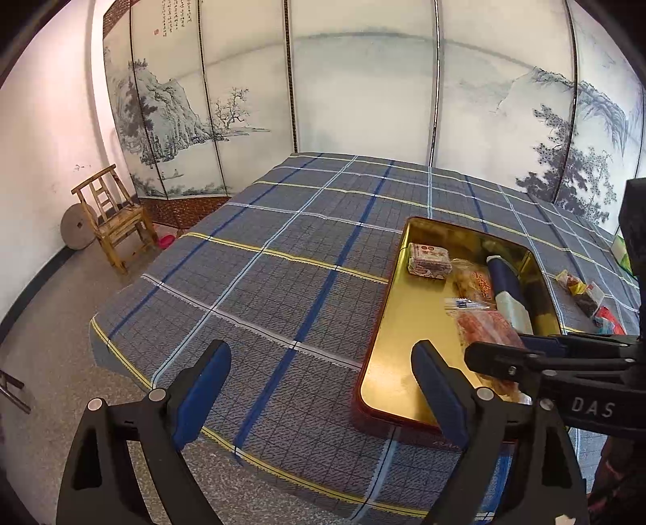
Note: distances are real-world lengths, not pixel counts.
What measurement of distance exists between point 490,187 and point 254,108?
89.8cm

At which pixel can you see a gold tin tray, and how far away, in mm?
(400, 319), 232 mm

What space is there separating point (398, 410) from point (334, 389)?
0.054 metres

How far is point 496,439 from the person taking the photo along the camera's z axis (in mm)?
45

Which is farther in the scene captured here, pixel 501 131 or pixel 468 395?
pixel 501 131

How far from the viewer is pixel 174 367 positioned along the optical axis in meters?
0.193

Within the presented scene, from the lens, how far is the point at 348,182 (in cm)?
49.5

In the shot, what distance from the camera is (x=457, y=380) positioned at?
0.243ft

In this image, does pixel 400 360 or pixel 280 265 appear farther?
pixel 280 265

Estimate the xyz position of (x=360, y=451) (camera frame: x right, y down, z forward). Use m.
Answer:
(0.028, 0.127, 0.144)

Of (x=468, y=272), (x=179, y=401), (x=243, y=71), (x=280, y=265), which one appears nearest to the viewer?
(x=179, y=401)

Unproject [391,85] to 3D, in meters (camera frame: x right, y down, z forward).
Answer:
(0.221, -0.593, 0.589)

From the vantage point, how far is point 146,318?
9.33 inches

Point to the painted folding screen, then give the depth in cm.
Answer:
(250, 81), 74.0 cm

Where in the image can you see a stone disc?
(75, 228)

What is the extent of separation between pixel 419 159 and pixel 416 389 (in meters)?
0.767

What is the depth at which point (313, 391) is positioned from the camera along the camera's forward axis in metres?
0.183

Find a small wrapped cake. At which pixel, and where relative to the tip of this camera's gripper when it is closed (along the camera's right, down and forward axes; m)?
(429, 261), offset (0.121, -0.050, 0.130)

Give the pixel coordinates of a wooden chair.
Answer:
(115, 214)

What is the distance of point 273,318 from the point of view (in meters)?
0.240

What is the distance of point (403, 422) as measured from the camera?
4.63 inches

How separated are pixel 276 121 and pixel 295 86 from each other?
0.562ft
